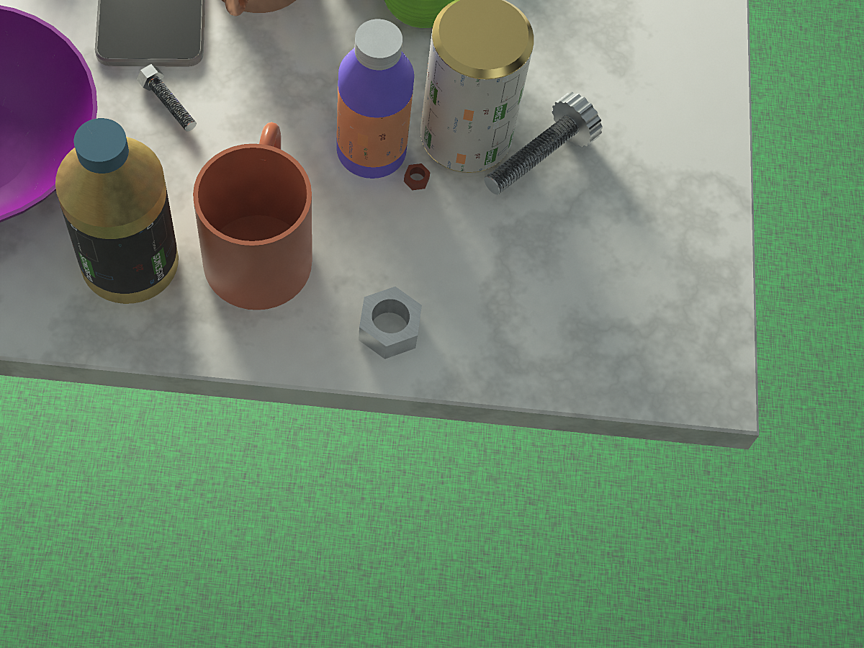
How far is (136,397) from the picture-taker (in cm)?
185.0

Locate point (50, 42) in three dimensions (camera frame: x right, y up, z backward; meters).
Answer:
(-0.263, 0.195, -0.999)

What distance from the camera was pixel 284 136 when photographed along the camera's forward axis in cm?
102.7

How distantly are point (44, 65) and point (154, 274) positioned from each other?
0.610ft

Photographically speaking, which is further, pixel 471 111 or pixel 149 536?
pixel 149 536

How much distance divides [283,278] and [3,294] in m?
0.189

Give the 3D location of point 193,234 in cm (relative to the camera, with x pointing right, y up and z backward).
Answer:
(-16.3, 6.1, -98.8)

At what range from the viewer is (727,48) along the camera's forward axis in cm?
108.9

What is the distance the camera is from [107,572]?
1750 millimetres

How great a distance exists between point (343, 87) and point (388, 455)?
957 mm

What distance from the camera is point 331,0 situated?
3.547 feet

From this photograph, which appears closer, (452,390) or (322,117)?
(452,390)

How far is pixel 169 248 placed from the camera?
0.939 metres

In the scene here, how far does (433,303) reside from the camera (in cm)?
97.8

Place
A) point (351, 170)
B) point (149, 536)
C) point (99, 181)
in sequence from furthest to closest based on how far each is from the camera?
point (149, 536) → point (351, 170) → point (99, 181)

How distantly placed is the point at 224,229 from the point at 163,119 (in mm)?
102

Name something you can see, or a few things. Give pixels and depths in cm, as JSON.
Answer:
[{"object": "nut", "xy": [392, 305], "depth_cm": 96.3}, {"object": "mug", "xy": [255, 211], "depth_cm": 98.8}]

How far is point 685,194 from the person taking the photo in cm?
103.1
